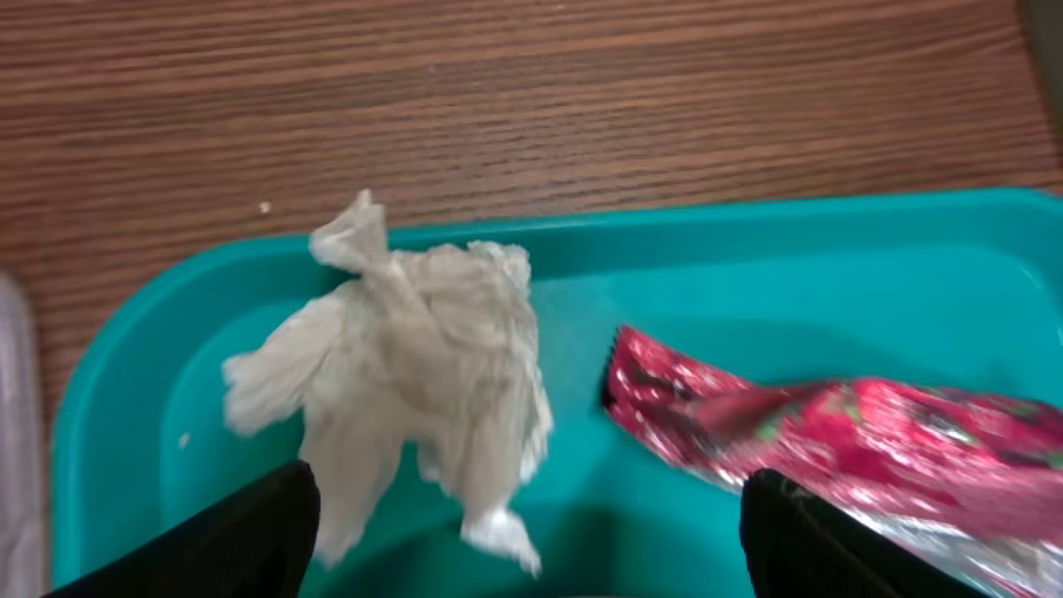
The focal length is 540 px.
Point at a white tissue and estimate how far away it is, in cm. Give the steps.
Position in the image: (401, 359)
Edge pixels: (224, 373), (541, 386)
Apparent span = sqrt((541 - 224)^2 + (386 - 373)^2) = 317 px
Physical span ≈ 7.0 cm
Distance from the camera = focal length * physical span / apparent span = 540 * 7.0 / 317 = 11.9 cm
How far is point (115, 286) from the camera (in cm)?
14.4
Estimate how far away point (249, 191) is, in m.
0.152
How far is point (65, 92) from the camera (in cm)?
14.9
